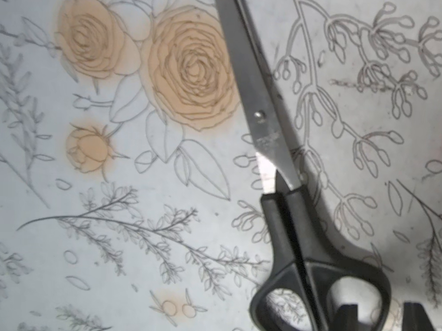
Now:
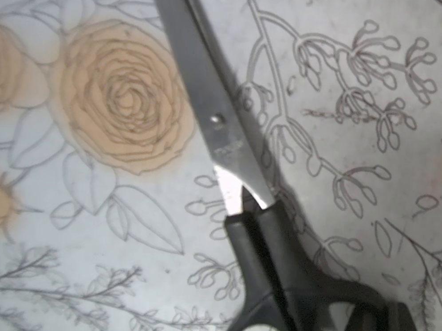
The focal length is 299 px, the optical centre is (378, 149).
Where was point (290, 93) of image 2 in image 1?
[320, 65]
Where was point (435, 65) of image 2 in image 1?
out of view
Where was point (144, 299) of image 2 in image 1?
[198, 237]
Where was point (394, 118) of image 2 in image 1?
[407, 88]
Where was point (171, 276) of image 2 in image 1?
[219, 218]
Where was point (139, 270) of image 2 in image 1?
[195, 211]
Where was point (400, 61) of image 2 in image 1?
[413, 37]
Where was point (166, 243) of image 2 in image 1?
[217, 190]
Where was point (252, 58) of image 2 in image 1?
[291, 35]
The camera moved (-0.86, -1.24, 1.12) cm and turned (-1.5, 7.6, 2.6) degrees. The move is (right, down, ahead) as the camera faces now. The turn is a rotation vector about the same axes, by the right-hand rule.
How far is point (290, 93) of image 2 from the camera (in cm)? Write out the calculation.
Match in image 1: (320, 65)
Lens distortion: small, but non-square pixels can throw off triangulation
Estimated depth ≈ 8.2 cm
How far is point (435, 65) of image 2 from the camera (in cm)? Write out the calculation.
Match in image 1: out of view, so can't triangulate
Estimated depth ≈ 8.0 cm
